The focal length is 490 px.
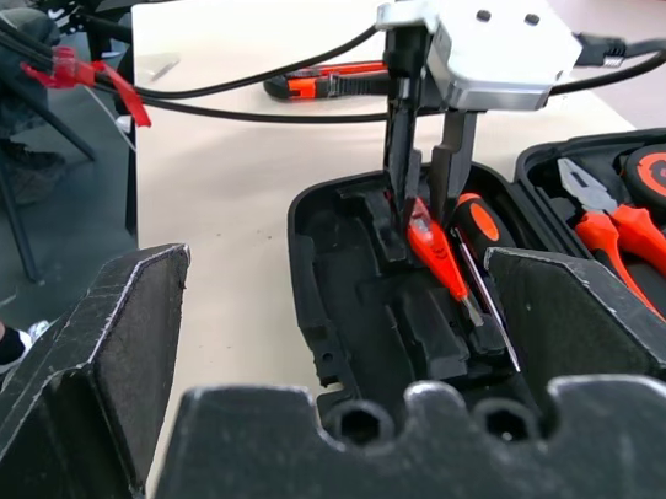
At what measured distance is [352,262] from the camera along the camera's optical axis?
0.285 m

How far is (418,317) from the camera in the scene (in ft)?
0.798

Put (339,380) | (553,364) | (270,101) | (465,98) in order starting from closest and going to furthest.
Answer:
(553,364)
(465,98)
(339,380)
(270,101)

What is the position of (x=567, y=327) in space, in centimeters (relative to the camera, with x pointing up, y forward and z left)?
(-1.2, 7.6, -3.6)

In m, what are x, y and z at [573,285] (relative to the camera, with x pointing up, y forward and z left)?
(-0.005, 0.075, -0.036)

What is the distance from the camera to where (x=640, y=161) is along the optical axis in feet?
1.026

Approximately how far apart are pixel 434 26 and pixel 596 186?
0.558 ft

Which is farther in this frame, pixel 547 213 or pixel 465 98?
pixel 547 213

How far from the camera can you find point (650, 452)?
45mm

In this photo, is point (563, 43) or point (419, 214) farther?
point (419, 214)

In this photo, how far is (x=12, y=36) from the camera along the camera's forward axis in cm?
25.7

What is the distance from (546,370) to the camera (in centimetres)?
8.3

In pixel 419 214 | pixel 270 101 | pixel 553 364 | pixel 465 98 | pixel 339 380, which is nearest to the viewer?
pixel 553 364

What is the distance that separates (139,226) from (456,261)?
0.201 metres

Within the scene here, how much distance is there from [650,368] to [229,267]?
0.256 m

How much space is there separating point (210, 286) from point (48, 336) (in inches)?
9.01

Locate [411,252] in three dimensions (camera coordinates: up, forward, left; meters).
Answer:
(-0.001, 0.276, -0.044)

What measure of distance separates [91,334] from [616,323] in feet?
0.222

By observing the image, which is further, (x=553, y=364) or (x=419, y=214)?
(x=419, y=214)

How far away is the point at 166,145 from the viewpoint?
38.2 centimetres

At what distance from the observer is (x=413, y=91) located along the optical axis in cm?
23.2

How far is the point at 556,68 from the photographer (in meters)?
0.172

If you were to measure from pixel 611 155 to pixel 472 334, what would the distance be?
0.177 m
